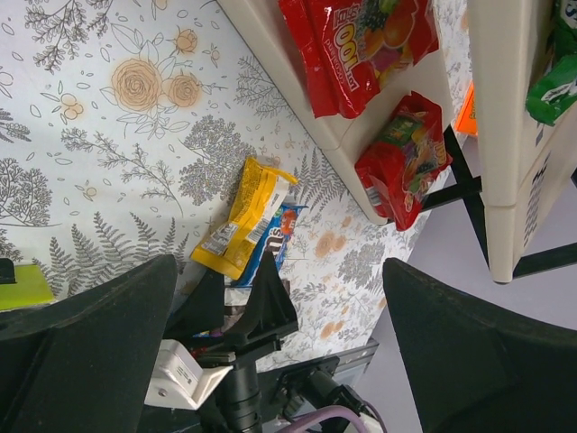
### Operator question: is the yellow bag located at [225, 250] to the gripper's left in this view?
Yes.

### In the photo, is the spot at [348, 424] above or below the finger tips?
The spot at [348, 424] appears below the finger tips in the photo.

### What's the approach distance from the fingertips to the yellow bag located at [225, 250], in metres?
0.142 m in the pointing direction.

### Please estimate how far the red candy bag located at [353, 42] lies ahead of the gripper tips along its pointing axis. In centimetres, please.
25.5 cm from the fingertips.

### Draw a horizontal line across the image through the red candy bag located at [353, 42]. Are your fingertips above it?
No.

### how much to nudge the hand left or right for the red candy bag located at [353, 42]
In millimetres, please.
It's 67 mm right.

